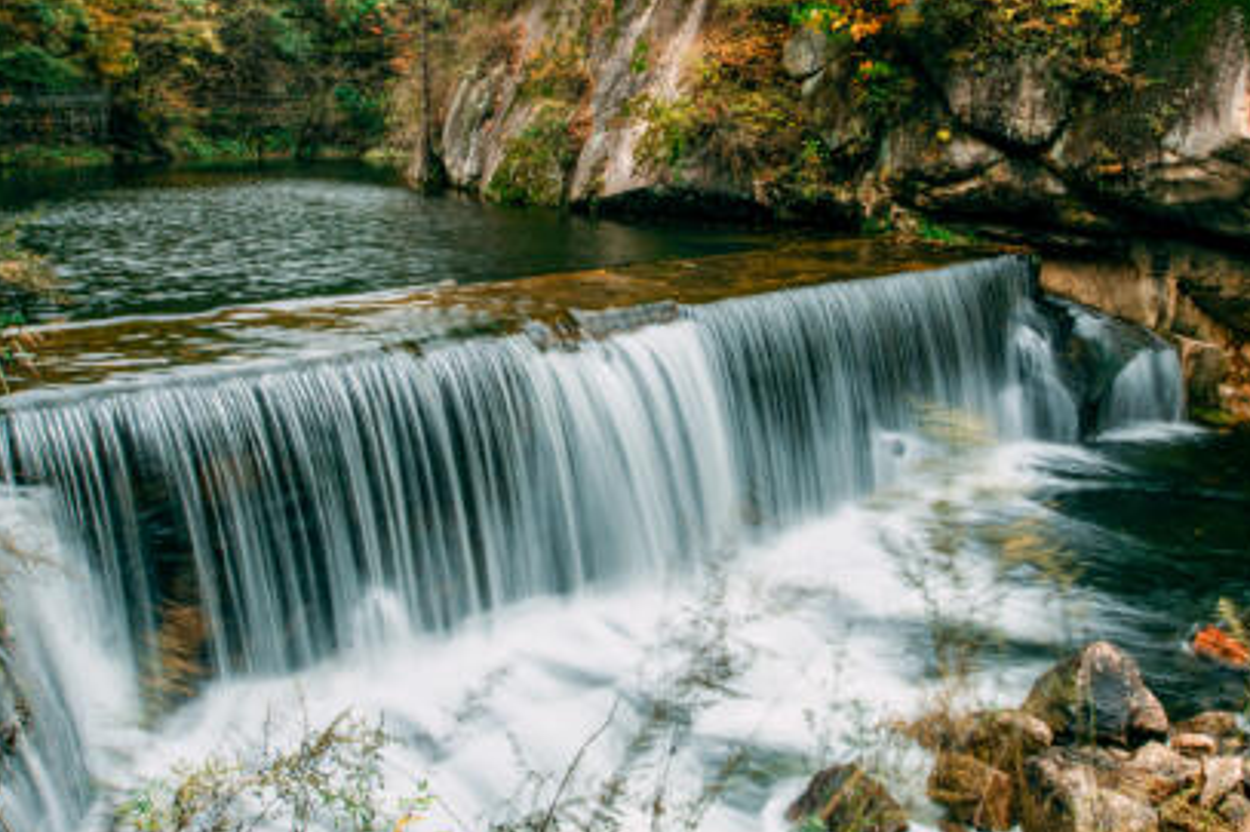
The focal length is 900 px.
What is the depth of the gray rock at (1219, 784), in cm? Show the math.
Opposite edges: (1211, 756), (1211, 807)
Actual span ≈ 22.1 cm
Apparent span = 807 − 756 = 51 px
Depth = focal length × actual span / apparent span = 900 × 22.1 / 51 = 390.0 cm
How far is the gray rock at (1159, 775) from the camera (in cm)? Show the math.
Opposite edges: (1126, 767), (1200, 767)
Actual span ≈ 33.8 cm
Apparent span = 1200 − 1126 = 74 px
Depth = focal length × actual span / apparent span = 900 × 33.8 / 74 = 411.1 cm
